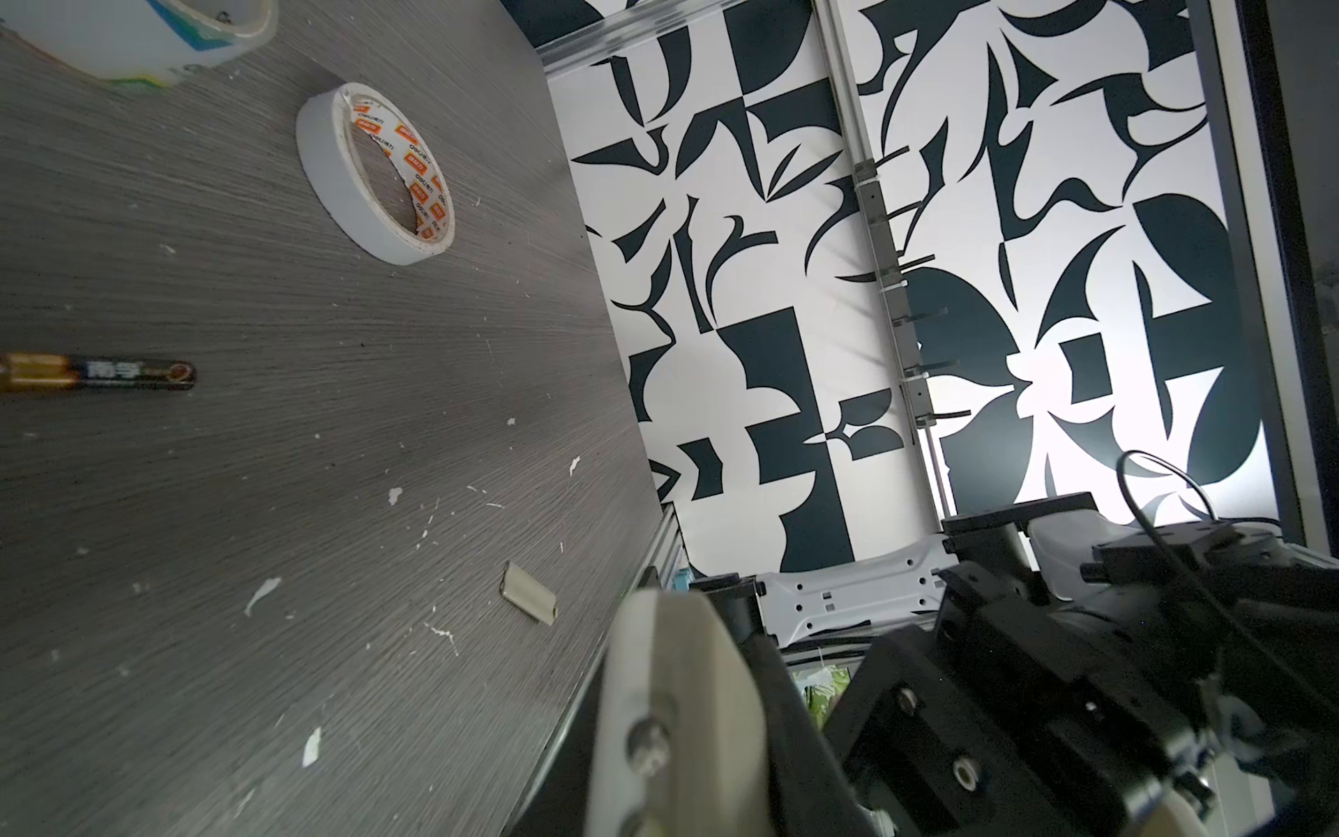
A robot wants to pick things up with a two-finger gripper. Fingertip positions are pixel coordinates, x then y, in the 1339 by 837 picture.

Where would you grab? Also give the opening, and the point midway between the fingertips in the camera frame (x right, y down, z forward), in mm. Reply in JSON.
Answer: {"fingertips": [[395, 208], [449, 256]], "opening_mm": 50, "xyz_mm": [-181, -108, 323]}

